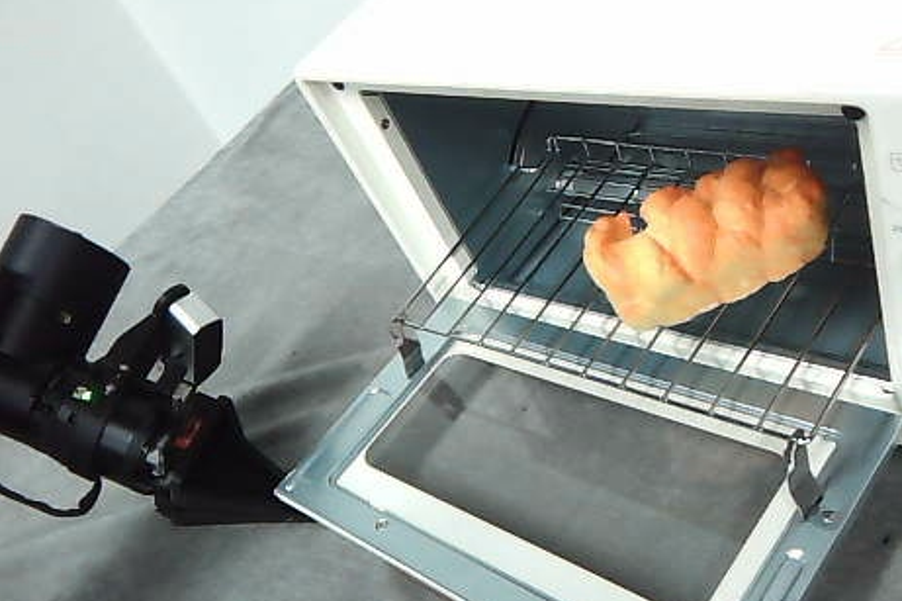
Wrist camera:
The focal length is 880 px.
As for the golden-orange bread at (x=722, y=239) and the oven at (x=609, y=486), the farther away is the oven.
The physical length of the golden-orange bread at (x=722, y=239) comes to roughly 10.1 centimetres.
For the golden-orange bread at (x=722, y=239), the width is 5.1 centimetres.
